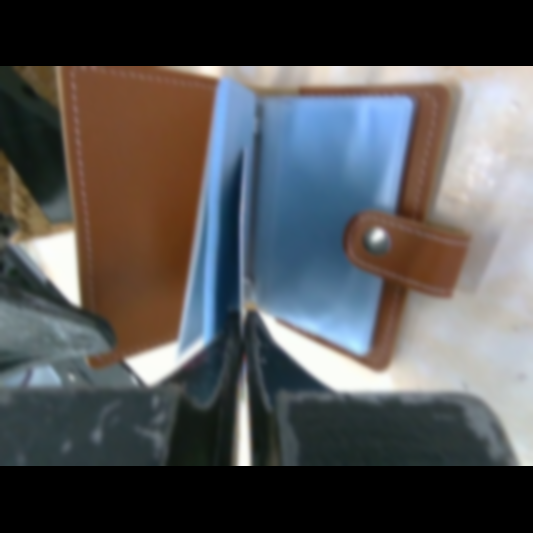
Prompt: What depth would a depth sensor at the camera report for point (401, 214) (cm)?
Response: 12.7 centimeters

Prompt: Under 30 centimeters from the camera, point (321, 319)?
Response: yes

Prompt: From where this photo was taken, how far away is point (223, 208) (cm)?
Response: 11.5 centimeters

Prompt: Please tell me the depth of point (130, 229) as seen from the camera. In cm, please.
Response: 13.0 centimeters

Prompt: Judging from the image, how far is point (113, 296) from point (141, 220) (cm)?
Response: 3.0 centimeters

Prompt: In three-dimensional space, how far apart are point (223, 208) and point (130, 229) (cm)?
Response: 3.9 centimeters

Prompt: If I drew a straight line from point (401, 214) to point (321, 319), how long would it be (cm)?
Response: 5.7 centimeters

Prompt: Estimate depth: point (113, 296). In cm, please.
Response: 13.2 centimeters

